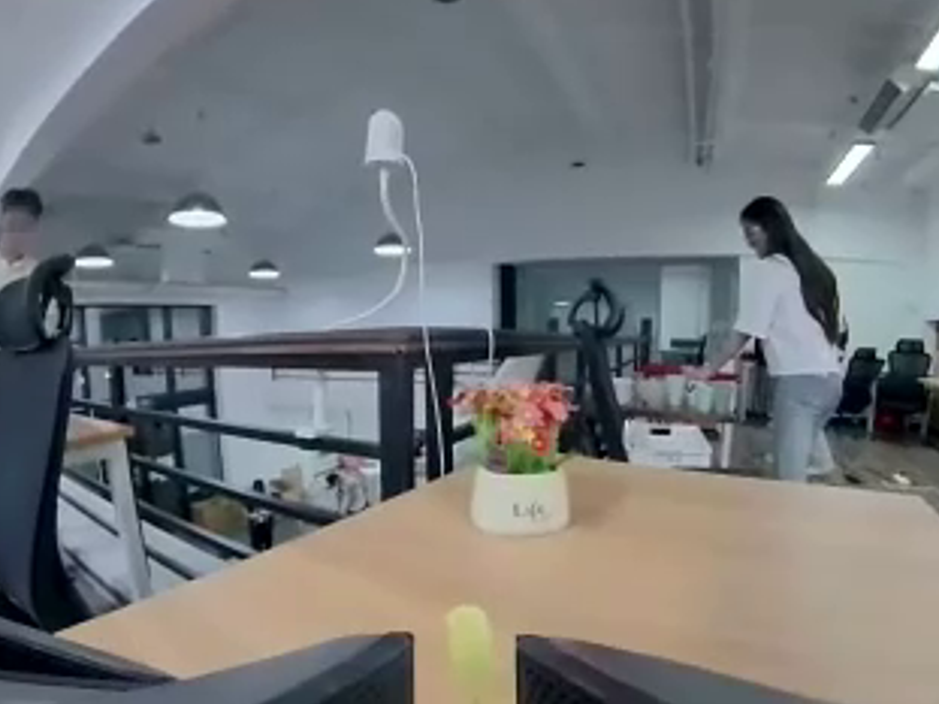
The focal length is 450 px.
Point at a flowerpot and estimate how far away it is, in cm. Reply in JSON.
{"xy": [508, 506], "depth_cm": 52.3}
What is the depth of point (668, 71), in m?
3.178
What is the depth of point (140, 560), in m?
1.169
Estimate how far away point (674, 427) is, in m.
1.469
